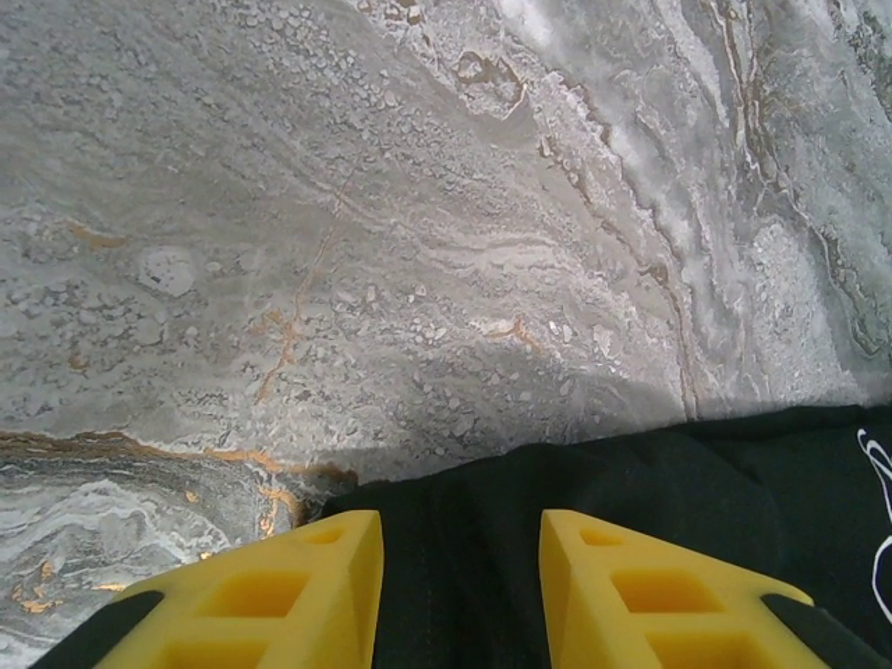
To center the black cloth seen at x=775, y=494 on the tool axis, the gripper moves 5 inches to the right and 3 inches down.
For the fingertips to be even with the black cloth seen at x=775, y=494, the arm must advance 3 inches.
